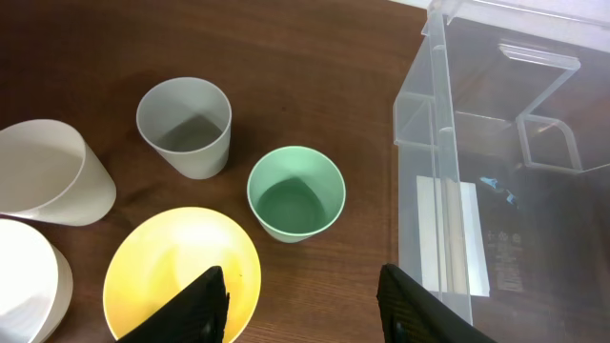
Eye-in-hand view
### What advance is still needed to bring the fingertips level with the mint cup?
209 millimeters.

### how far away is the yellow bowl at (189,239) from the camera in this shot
291 millimeters.

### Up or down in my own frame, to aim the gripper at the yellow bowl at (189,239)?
Down.

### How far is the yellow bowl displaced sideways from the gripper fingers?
Left: 110 millimeters.

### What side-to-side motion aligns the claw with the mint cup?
Left: 10 millimeters.

